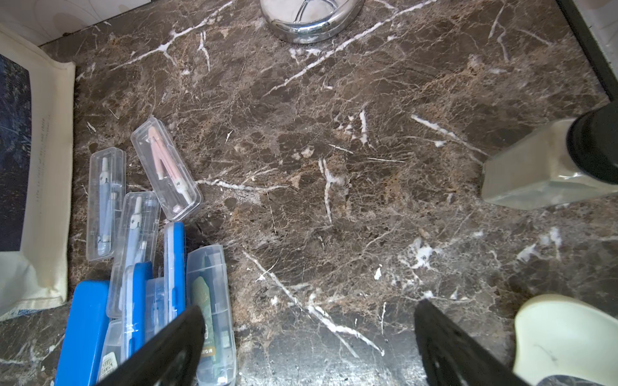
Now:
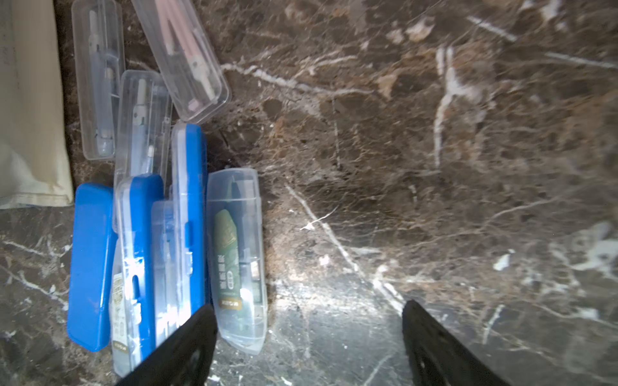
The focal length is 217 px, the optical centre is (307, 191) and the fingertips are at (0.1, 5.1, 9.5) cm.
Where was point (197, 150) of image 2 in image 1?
[180, 237]
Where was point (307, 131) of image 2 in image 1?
[253, 213]
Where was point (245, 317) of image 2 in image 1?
[219, 361]
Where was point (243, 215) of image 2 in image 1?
[213, 278]
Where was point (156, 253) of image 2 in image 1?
[148, 320]
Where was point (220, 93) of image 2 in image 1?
[196, 199]
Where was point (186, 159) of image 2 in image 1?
[173, 244]
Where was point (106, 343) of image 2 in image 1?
out of view
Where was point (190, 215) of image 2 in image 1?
[176, 283]
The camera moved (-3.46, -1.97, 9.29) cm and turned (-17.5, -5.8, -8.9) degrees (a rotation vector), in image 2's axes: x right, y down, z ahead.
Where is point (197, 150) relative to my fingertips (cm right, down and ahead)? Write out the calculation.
In image 1: (180, 237)
Lens distortion: small, but non-square pixels can throw off triangulation
Depth: about 14.4 cm
Right of the camera = (x - centre x) * depth / focal length = (197 - 307) * 14.4 / 217 = -7.3 cm
Down from the camera = (y - centre y) * depth / focal length = (150 - 191) * 14.4 / 217 = -2.7 cm
From the fingertips = (right, down, depth) - fingertips = (-7.3, -2.7, 14.4) - (0.1, 5.1, 9.5) = (-7.4, -7.8, 4.9) cm
If I closed now, would that point be between the fingertips? no
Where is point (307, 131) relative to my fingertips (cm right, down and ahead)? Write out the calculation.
In image 1: (253, 213)
Lens distortion: small
Without the rotation = (253, 213) rotated by (17.5, 5.8, 8.9) degrees = (277, 139)
Disparity in x = 277 - 307 = -30 px
Pixels from centre = 277 - 307 = -30 px
Depth = (focal length * move right - pixels from centre * move ahead) / disparity = (217 * (-3.46) - (-30) * 9.29) / (-30) = (-750.82 - (-278.7)) / (-30) = -472.12 / (-30) = 15.7 cm
Right of the camera: about 0.0 cm
Down from the camera: about -4.1 cm
From the fingertips = (right, down, depth) - fingertips = (0.0, -4.1, 15.7) - (0.1, 5.1, 9.5) = (-0.1, -9.2, 6.2) cm
If I closed now, would that point be between the fingertips? no
